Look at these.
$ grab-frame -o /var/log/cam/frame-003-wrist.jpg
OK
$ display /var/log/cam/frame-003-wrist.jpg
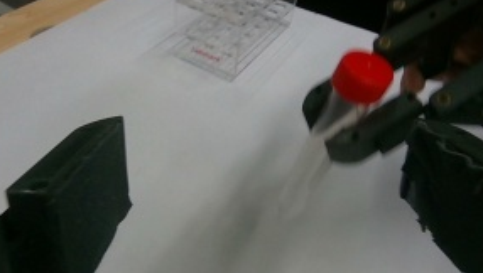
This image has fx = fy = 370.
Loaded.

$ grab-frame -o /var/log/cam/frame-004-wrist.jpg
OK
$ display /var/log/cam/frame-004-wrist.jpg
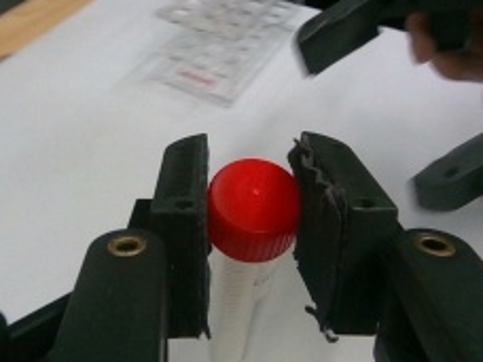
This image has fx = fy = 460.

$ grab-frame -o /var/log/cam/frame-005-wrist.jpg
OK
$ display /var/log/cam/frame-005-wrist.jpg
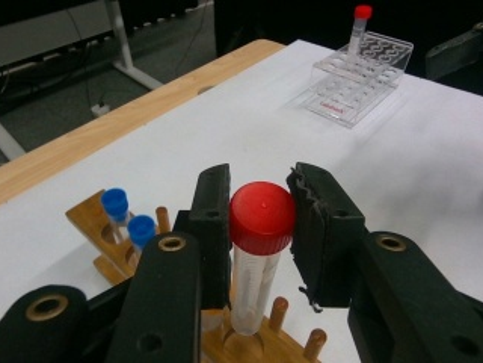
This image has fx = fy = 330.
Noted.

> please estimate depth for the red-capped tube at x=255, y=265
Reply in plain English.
Seen from the camera, the red-capped tube at x=255, y=265 lies at a depth of 9.7 cm.
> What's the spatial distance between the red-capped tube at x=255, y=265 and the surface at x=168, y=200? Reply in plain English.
Taking depth into account, the red-capped tube at x=255, y=265 and the surface at x=168, y=200 are 28.9 cm apart.
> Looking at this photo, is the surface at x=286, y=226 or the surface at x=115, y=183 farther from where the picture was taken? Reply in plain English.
Of the two, the surface at x=286, y=226 and the surface at x=115, y=183, the farther is the surface at x=115, y=183.
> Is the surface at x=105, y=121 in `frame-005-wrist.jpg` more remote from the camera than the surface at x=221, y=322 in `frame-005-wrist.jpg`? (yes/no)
yes
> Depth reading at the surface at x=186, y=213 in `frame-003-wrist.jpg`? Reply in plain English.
The surface at x=186, y=213 in `frame-003-wrist.jpg` is at a depth of 28.6 cm.
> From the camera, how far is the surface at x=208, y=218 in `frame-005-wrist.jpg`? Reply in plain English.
The distance from the camera to the surface at x=208, y=218 in `frame-005-wrist.jpg` is 7.5 cm.
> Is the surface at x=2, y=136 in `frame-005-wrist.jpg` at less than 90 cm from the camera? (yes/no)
no
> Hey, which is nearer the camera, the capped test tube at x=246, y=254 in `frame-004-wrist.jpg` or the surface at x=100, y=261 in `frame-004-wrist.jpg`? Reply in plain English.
Of the capped test tube at x=246, y=254 in `frame-004-wrist.jpg` and the surface at x=100, y=261 in `frame-004-wrist.jpg`, the one in front from the camera's view is the surface at x=100, y=261 in `frame-004-wrist.jpg`.
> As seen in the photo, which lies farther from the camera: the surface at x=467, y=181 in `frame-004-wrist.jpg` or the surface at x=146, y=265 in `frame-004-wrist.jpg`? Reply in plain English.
Between the surface at x=467, y=181 in `frame-004-wrist.jpg` and the surface at x=146, y=265 in `frame-004-wrist.jpg`, the more distant from the lens is the surface at x=467, y=181 in `frame-004-wrist.jpg`.
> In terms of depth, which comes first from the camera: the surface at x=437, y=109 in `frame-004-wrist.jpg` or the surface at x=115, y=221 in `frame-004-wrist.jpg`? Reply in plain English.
Of the surface at x=437, y=109 in `frame-004-wrist.jpg` and the surface at x=115, y=221 in `frame-004-wrist.jpg`, the camera is closer to the surface at x=115, y=221 in `frame-004-wrist.jpg`.
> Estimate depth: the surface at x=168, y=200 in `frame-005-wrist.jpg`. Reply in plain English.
The estimated depth of the surface at x=168, y=200 in `frame-005-wrist.jpg` from the camera is 37.2 cm.
